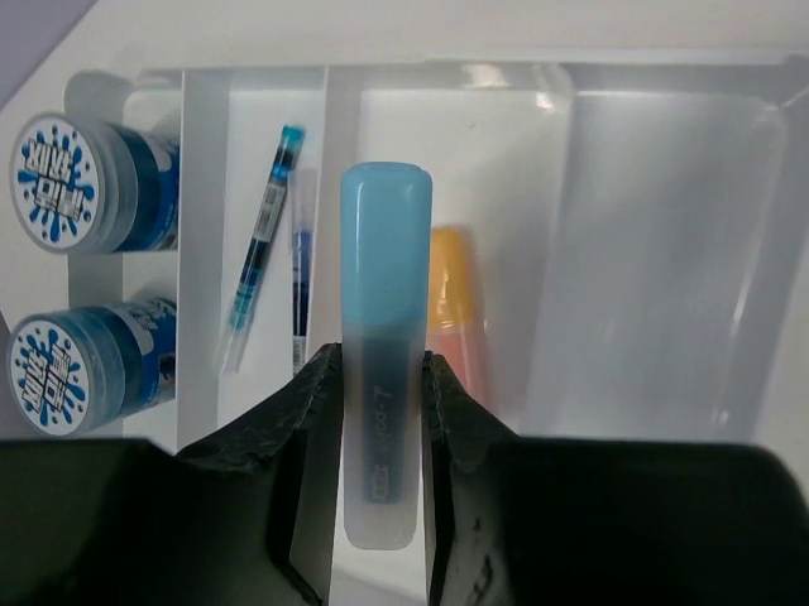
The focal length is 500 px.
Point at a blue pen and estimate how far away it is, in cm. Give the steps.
Location: (243, 308)
Opposite edges: (224, 370), (294, 126)
Span in the image = √((294 − 224)² + (370 − 126)²) = 254 px
True span ≈ 14.0 cm
Distance = focal length × true span / span in the image = 500 × 14.0 / 254 = 27.6 cm
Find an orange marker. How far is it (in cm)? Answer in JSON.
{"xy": [456, 337], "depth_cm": 22.5}
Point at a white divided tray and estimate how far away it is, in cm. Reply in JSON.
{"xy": [630, 196], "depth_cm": 20.3}
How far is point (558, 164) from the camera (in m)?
0.210
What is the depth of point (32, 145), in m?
0.226
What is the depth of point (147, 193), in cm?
23.4
